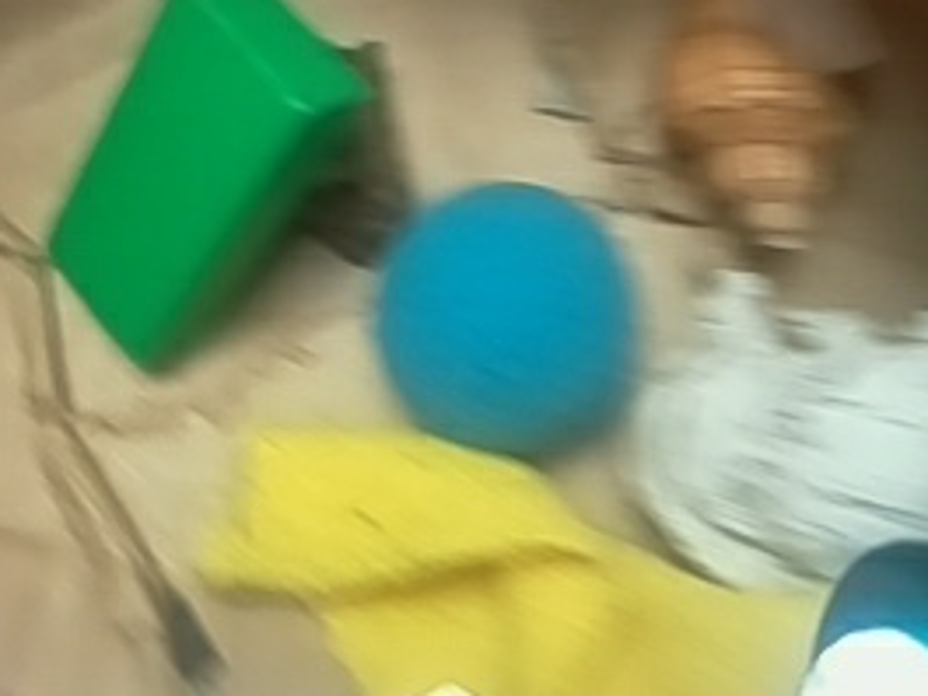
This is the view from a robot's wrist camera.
Edge to edge, the round teal-blue ball spans 4.0 centimeters.
